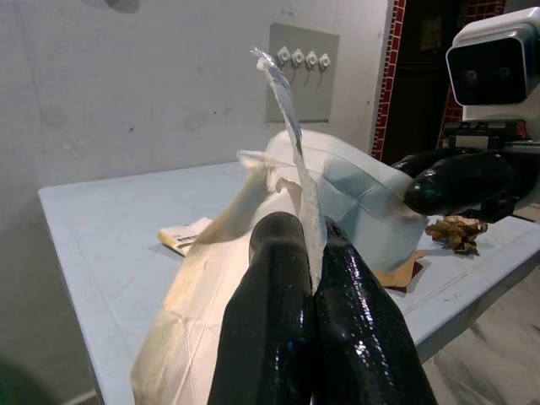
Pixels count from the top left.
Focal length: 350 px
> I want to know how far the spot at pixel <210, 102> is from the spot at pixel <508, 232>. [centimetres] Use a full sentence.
The distance of the spot at pixel <210, 102> from the spot at pixel <508, 232> is about 79.4 cm.
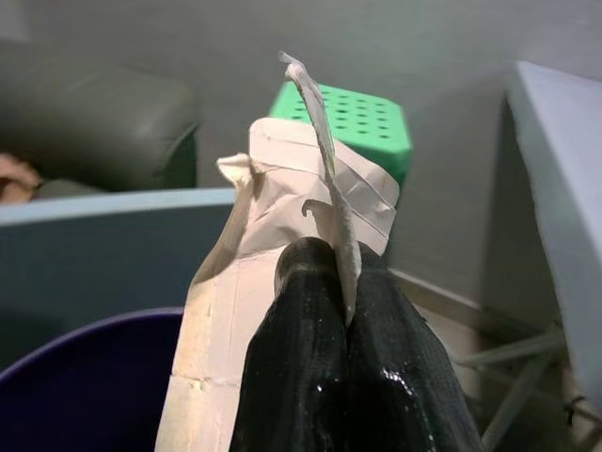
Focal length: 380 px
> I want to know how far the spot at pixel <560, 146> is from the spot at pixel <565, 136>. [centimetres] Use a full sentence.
The distance of the spot at pixel <560, 146> from the spot at pixel <565, 136> is about 3.0 cm.
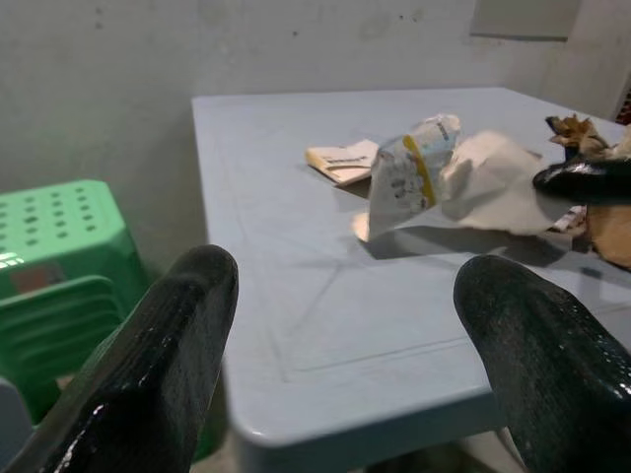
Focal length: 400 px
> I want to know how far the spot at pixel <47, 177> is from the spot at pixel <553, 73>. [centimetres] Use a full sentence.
The distance of the spot at pixel <47, 177> from the spot at pixel <553, 73> is about 126.7 cm.
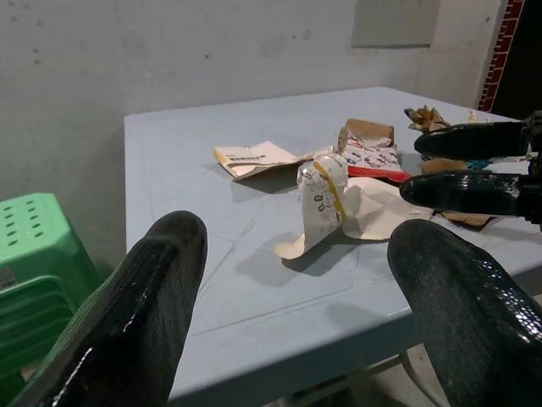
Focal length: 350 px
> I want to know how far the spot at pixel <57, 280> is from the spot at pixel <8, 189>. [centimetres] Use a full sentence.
The distance of the spot at pixel <57, 280> from the spot at pixel <8, 189> is about 37.7 cm.
